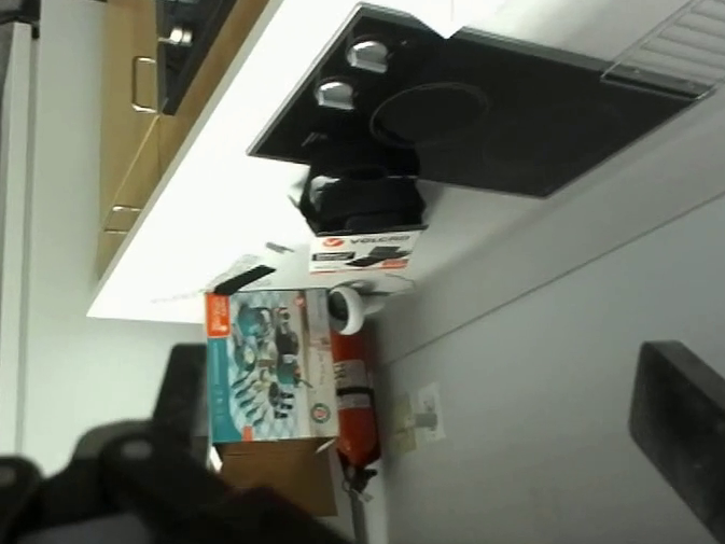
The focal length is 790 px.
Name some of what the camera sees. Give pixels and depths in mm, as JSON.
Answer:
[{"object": "box", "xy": [270, 368], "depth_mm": 1497}, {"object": "cooktop", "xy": [516, 111], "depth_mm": 1019}]

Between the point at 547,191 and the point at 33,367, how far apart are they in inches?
41.46

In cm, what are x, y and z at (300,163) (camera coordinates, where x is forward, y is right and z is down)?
(108.0, -8.7, -14.9)

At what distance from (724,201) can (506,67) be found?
1.227 ft

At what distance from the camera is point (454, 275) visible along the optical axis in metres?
1.543

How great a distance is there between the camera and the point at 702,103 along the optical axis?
1.067 metres

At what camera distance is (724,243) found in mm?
1092

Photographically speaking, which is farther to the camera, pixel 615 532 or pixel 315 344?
pixel 315 344

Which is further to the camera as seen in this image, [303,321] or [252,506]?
[303,321]

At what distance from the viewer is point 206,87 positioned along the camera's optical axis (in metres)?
1.009

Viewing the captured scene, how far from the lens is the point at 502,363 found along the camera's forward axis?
1431 mm

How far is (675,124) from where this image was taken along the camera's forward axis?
1.116 meters

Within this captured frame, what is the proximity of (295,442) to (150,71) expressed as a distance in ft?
2.376

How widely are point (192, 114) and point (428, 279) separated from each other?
67.6 cm

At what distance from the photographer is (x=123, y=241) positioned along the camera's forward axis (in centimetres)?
132.9

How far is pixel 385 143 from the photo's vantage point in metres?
1.055

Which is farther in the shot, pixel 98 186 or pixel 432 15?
pixel 98 186

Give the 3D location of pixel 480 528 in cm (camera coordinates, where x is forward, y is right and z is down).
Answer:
(146.5, 20.9, 46.3)
